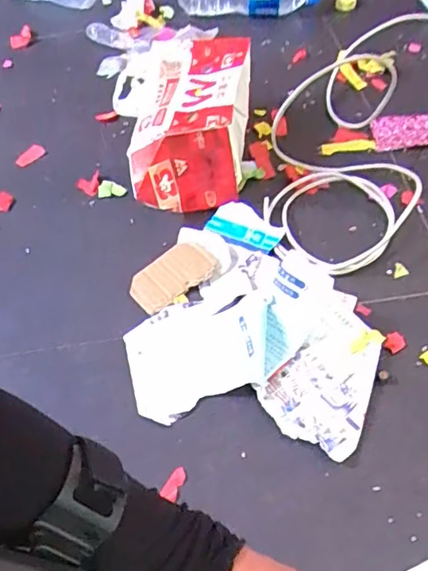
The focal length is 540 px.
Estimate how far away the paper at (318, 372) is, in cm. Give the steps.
Opposite edges: (375, 332), (290, 438)
Physical size ≈ 13.2 cm
Size in pixels = √((375 - 290)² + (438 - 332)²) = 136 px
Depth = focal length · physical size / size in pixels = 540 · 13.2 / 136 = 52.4 cm
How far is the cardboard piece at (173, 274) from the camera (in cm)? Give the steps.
Opposite edges: (134, 301), (208, 252)
Physical size ≈ 10.3 cm
Size in pixels = √((208 - 134)² + (301 - 252)²) = 89 px
Depth = focal length · physical size / size in pixels = 540 · 10.3 / 89 = 62.5 cm
